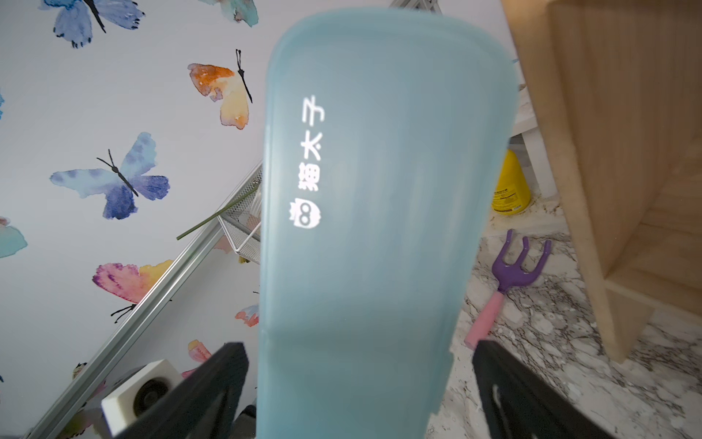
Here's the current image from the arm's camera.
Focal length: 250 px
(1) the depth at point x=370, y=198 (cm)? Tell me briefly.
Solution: The camera is separated from point x=370, y=198 by 7 cm.
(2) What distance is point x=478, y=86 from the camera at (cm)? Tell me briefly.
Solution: Point x=478, y=86 lies at roughly 6 cm from the camera.
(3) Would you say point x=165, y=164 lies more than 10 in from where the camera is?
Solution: Yes.
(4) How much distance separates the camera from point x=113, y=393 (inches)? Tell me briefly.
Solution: Point x=113, y=393 appears at a camera distance of 5 in.
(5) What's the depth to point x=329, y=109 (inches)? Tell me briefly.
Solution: In camera coordinates, point x=329, y=109 has a depth of 3 in.
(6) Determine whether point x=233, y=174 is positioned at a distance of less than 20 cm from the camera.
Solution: No.
